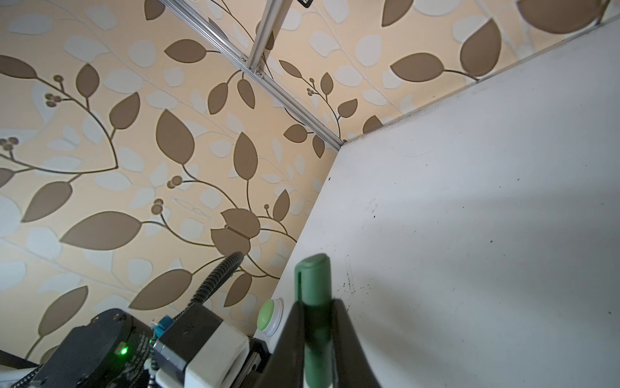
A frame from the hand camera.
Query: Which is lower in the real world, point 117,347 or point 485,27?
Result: point 485,27
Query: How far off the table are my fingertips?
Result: 24.4 cm
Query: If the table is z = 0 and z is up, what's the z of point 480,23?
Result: 8.5 cm
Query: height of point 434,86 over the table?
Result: 1.8 cm
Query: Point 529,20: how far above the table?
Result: 4.3 cm
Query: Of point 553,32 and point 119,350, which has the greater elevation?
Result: point 119,350
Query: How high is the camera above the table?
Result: 30.4 cm
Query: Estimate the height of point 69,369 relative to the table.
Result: 32.1 cm
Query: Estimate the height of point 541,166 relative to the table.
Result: 0.0 cm
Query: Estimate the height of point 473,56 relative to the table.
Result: 3.5 cm
